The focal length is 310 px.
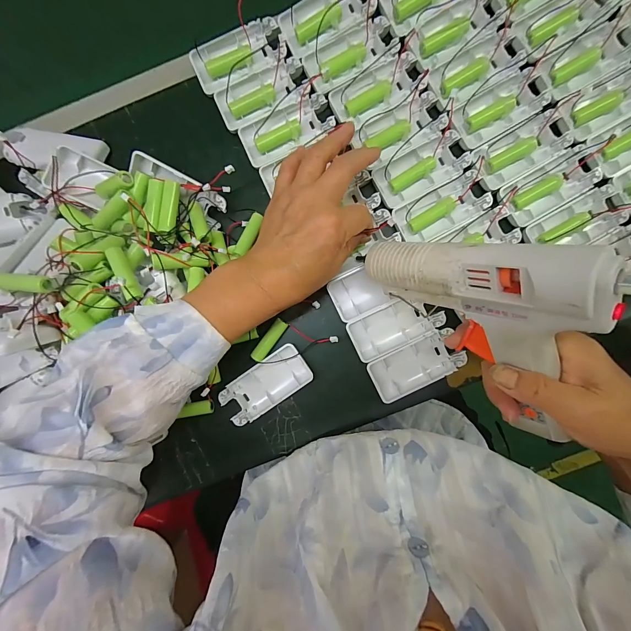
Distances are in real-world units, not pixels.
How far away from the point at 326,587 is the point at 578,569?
157 mm

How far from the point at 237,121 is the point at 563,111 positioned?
12.79 inches

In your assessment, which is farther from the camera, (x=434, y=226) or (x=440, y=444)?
(x=434, y=226)

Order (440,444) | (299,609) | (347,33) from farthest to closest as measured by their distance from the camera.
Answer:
(347,33), (440,444), (299,609)

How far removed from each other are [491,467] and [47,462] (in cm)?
29.7

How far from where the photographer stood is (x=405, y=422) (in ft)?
1.257

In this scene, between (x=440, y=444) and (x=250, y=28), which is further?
(x=250, y=28)

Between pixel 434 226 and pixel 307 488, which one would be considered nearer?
pixel 307 488

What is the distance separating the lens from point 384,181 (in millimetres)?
316

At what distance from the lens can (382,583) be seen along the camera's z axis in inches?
7.10

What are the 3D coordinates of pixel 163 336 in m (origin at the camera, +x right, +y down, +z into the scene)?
(-0.110, 0.015, 0.224)

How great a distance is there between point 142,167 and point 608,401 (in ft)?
1.379

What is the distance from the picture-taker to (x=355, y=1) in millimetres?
307

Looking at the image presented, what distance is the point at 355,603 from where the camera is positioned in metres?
0.173

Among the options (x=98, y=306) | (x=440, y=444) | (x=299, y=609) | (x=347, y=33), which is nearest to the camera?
(x=299, y=609)

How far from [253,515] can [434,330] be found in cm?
22.8

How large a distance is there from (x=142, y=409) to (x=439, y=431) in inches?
13.22

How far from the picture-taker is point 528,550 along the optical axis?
0.592 ft

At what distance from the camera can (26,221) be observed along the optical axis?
306mm

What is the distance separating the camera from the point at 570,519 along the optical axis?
214 millimetres

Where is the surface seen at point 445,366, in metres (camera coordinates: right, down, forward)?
(0.133, 0.053, 0.316)

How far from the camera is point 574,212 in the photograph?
0.307m

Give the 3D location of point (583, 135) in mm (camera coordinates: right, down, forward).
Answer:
(260, -174, 300)
